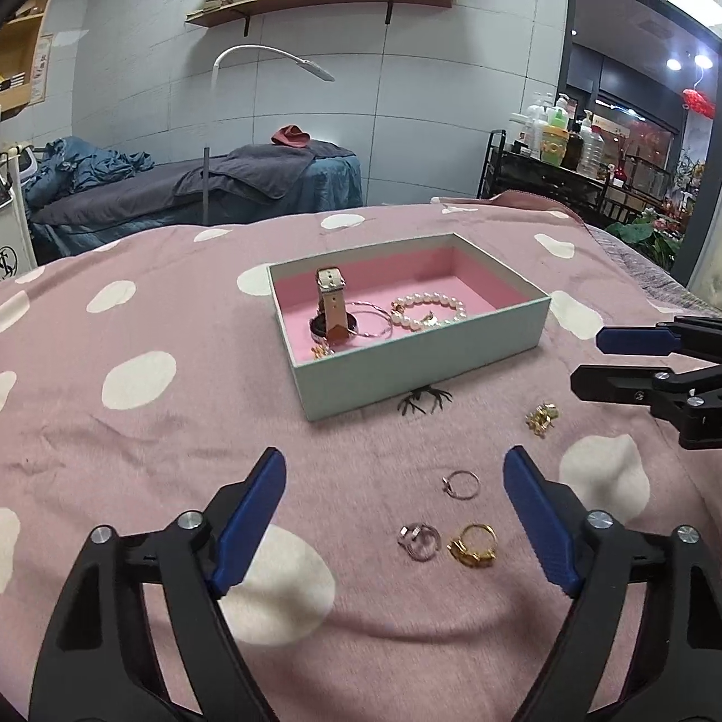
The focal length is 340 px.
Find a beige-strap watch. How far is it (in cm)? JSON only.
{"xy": [330, 284], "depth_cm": 24.6}
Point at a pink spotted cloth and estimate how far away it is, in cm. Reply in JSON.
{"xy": [441, 640], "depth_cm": 10.7}
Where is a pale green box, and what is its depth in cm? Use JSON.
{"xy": [349, 379], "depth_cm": 20.5}
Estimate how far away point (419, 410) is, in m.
0.222
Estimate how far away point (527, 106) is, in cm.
103.9
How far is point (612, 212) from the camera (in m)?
3.584
